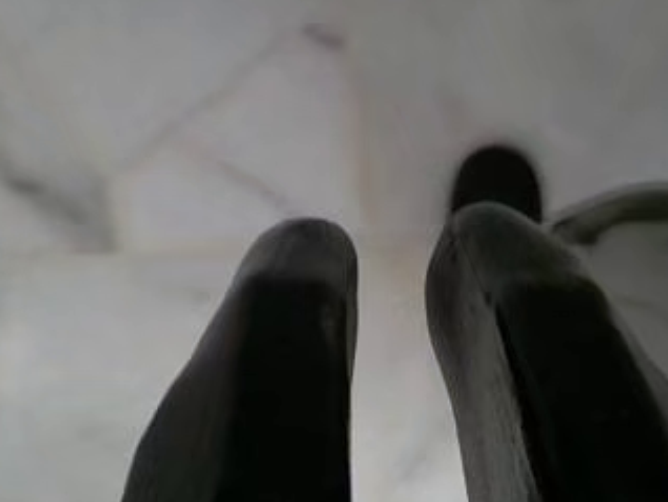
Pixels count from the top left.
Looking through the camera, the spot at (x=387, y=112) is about 639 mm away.
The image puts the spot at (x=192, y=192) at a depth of 658 mm.
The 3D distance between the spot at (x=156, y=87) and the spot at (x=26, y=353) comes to 238 mm.
